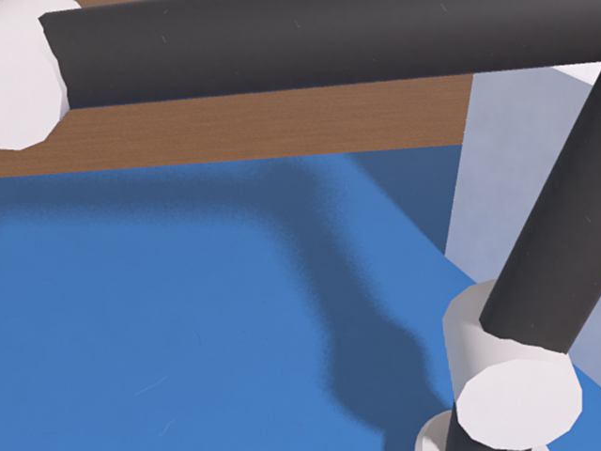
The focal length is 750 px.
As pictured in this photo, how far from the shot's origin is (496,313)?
0.41 metres

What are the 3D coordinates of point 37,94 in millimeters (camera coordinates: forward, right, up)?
(378, -133, 66)

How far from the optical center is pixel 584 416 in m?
0.56

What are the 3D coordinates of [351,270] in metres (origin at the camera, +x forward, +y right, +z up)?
(0.711, 0.049, -0.042)

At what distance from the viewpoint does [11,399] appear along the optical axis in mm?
550

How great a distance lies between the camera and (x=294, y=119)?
270.6cm

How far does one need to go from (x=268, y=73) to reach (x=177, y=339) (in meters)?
0.32

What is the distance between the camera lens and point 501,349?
399 mm

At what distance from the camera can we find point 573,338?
404 millimetres

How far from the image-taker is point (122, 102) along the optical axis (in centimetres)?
39.1

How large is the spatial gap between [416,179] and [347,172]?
8.1cm

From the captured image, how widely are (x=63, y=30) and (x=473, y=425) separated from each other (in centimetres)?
30.1

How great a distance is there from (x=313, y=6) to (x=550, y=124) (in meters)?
0.30

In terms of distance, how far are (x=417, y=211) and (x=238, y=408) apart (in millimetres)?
347

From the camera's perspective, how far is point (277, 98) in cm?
288.2

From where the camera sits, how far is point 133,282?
68.1cm

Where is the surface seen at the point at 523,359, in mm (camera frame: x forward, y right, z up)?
(388, 116, -70)

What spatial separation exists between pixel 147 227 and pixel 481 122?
345 mm
